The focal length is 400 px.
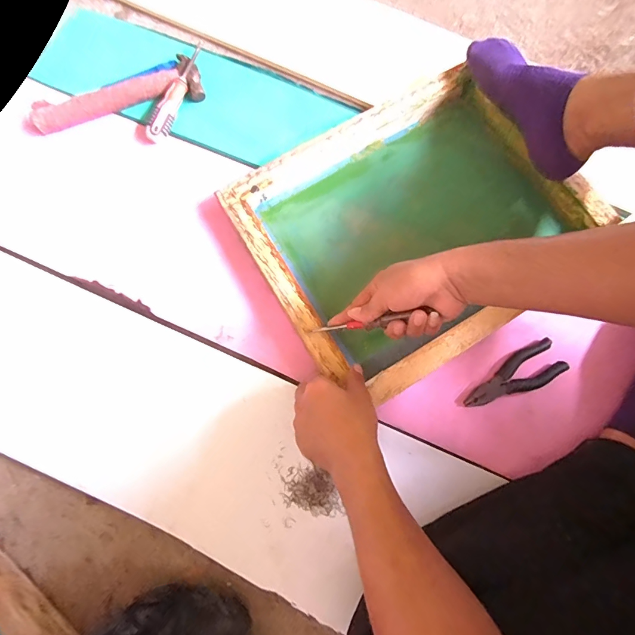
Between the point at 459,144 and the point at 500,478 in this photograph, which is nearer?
the point at 500,478

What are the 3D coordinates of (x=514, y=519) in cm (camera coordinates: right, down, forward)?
(24.2, 24.9, 48.8)

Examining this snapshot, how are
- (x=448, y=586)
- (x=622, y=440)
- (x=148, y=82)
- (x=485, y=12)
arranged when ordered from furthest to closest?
1. (x=485, y=12)
2. (x=148, y=82)
3. (x=622, y=440)
4. (x=448, y=586)

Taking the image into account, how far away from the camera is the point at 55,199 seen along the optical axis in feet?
1.957

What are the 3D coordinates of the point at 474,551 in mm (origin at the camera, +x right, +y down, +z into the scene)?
(189, 281, 476)

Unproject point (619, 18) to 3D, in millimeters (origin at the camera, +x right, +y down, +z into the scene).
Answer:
(530, -523, 694)

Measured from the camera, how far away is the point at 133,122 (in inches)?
24.30

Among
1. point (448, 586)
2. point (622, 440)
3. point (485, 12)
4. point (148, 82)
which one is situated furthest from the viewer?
point (485, 12)

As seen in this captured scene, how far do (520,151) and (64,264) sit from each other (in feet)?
2.293

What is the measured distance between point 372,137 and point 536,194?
0.865 feet

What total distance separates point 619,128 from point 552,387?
32.4 cm

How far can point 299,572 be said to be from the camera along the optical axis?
0.479 meters

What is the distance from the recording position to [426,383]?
0.544 metres

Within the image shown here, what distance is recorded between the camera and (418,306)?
42.6 cm

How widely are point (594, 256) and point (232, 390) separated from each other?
0.430 metres

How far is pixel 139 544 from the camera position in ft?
1.615

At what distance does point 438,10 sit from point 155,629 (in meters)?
0.993

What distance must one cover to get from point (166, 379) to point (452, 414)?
39.0cm

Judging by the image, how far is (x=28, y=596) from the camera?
0.463 meters

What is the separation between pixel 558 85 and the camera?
52.5cm

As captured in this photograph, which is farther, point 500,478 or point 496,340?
point 496,340

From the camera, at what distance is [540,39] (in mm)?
678

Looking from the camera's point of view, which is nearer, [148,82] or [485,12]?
[148,82]
